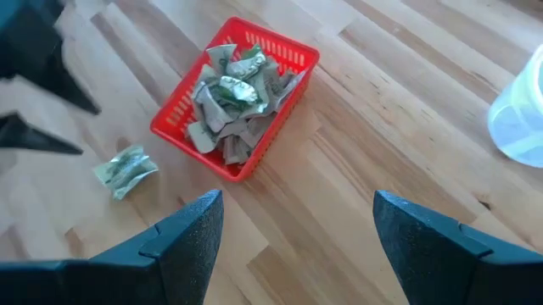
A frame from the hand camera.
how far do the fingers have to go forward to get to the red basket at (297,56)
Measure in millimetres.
Approx. 212 mm
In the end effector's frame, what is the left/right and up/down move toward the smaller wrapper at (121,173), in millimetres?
193 mm to the left; 79 mm down
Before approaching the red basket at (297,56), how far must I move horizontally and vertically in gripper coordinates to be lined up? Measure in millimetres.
10 mm to the right; 49 mm up
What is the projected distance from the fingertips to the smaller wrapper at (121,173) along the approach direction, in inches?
Approx. 8 in
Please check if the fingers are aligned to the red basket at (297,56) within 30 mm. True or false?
False
